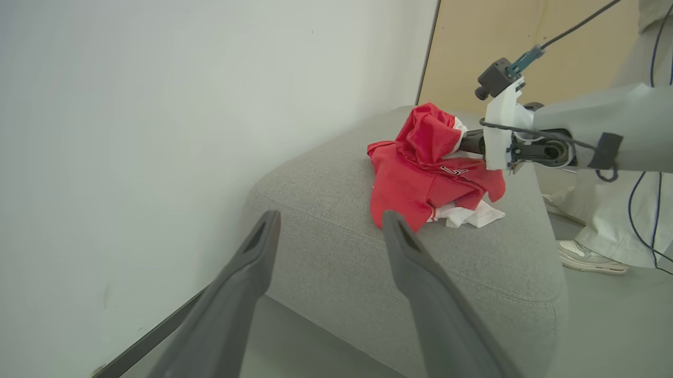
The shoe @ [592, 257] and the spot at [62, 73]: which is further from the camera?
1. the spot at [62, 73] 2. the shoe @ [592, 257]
2. the shoe @ [592, 257]

